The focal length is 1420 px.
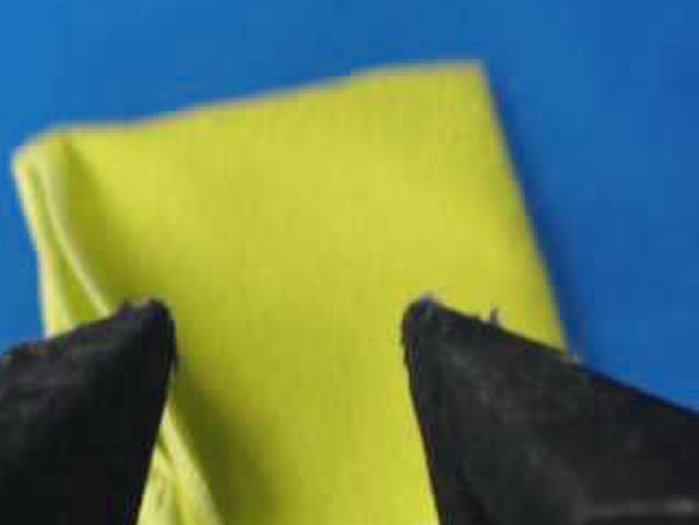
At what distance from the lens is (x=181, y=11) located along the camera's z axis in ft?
1.56

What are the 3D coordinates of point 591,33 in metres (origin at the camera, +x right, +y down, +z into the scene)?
(0.079, -0.074, 0.464)

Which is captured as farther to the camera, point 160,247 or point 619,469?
point 160,247

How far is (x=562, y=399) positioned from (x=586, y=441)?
0.01 m

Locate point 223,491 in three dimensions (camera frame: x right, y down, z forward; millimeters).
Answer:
(-34, 61, 375)

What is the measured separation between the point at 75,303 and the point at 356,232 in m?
0.08

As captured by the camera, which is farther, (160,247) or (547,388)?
(160,247)

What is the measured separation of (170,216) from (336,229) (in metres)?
0.05

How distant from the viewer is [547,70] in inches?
18.01

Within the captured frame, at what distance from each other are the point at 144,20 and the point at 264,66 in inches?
1.80

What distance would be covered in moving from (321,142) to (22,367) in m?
0.31

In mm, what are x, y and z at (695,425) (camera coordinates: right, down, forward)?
(26, 12, 106)

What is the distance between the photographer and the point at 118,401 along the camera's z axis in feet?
0.39

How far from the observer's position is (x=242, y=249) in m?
0.41

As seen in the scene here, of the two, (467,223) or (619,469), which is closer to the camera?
(619,469)

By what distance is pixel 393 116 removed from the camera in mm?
429

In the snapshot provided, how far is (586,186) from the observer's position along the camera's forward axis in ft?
1.43

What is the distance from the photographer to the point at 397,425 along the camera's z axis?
0.39m

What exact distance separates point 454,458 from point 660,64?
1.150ft

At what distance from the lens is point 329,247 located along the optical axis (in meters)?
0.41

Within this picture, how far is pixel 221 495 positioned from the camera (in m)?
0.37
